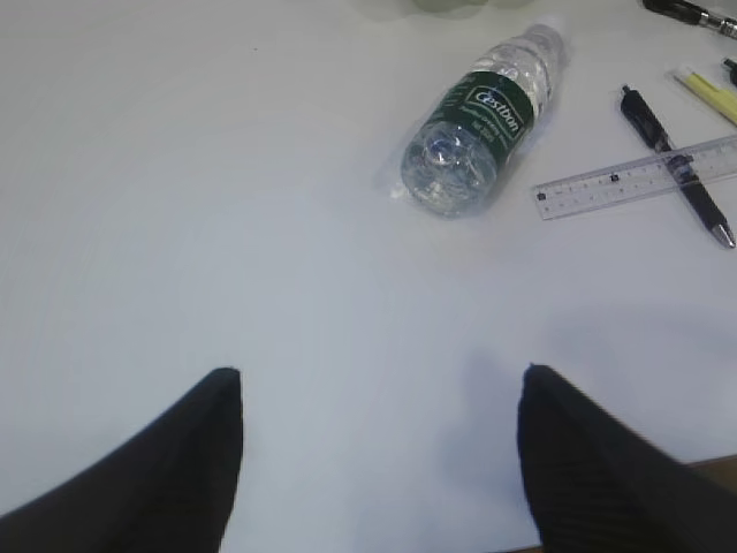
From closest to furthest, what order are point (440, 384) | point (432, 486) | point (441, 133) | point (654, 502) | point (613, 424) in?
point (654, 502) < point (613, 424) < point (432, 486) < point (440, 384) < point (441, 133)

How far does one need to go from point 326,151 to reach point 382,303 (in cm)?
13.6

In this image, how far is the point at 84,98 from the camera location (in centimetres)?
48.0

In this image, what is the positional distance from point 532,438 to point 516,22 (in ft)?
1.493

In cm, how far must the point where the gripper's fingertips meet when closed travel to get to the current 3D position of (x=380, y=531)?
20.8

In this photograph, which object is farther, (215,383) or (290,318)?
(290,318)

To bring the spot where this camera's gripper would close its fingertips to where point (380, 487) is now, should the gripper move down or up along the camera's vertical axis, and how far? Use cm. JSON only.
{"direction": "down", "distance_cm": 9.2}

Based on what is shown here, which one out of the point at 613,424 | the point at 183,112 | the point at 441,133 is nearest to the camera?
the point at 613,424

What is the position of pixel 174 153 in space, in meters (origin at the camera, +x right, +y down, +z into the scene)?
(-0.151, -0.081, 0.441)

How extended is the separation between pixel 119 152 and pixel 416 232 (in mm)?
244

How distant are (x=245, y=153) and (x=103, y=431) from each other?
21.6 cm

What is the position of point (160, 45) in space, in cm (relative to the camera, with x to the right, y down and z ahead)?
(-18.6, -18.9, 50.8)

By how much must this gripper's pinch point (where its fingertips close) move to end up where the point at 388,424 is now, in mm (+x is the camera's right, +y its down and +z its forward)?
(9, 63, 203)

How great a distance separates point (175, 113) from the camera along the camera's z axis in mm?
463

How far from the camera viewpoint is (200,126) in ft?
1.488

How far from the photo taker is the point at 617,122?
423mm

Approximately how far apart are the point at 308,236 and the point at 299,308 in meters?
0.055

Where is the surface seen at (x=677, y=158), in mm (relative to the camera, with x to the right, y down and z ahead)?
(211, -68, 391)

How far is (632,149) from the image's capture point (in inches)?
16.10

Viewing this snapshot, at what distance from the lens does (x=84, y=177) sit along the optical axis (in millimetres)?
436

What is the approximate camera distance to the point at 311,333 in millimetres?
356

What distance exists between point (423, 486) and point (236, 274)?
0.179 meters

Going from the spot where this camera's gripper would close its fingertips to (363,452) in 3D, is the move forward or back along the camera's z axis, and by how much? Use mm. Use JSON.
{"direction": "forward", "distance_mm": 197}

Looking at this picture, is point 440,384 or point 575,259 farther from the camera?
point 575,259

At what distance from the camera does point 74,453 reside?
1.083 ft

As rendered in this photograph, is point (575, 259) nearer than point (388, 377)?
No

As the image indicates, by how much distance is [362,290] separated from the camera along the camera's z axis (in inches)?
14.49
